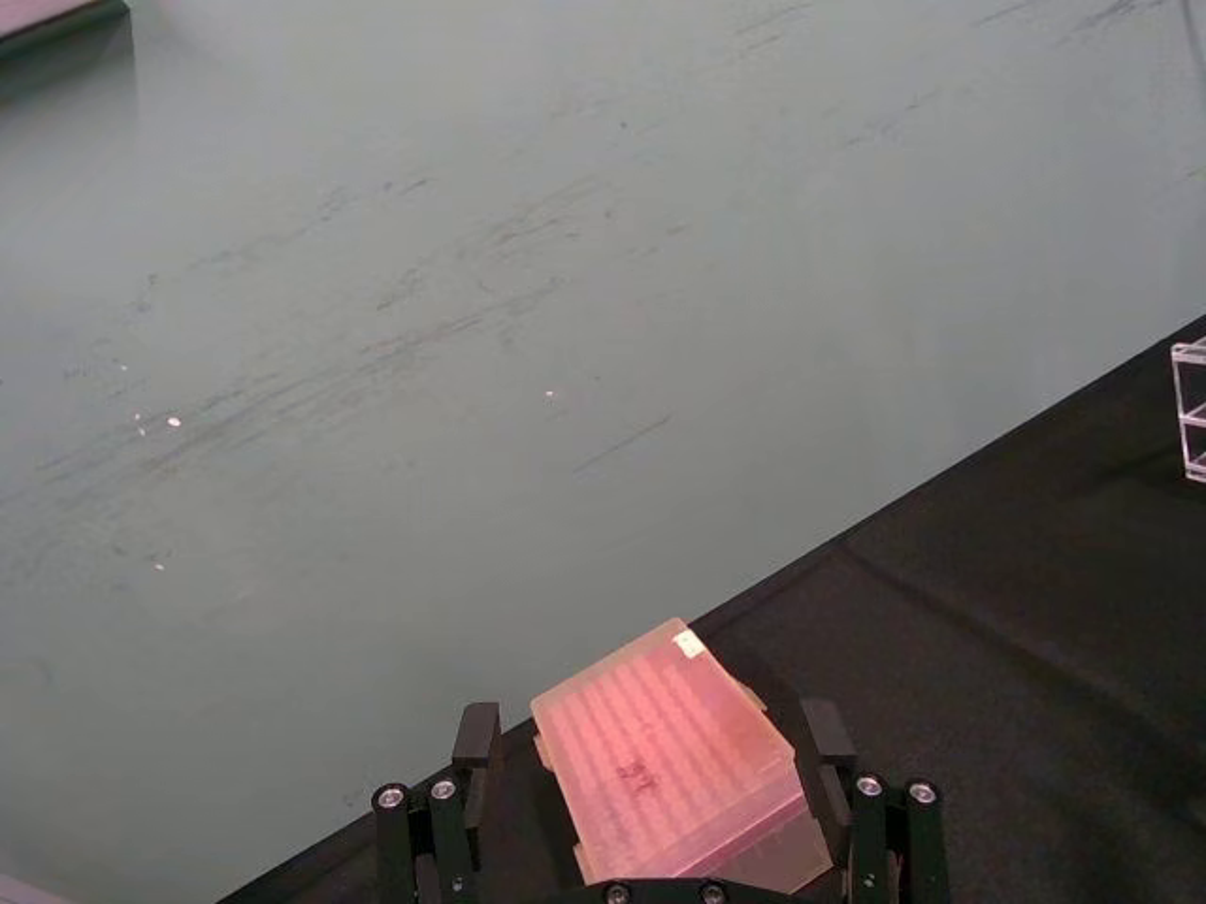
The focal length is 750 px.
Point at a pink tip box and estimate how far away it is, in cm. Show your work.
Location: (668, 758)
Edge pixels: (570, 813), (780, 738)
Size in the image = sqrt((780 - 570)**2 + (813 - 738)**2) = 223 px
Real size ~ 7.7 cm
Depth = focal length * real size / size in the image = 750 * 7.7 / 223 = 25.9 cm
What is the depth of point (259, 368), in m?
0.64
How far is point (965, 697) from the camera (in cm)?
30.5
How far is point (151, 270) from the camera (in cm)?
60.1
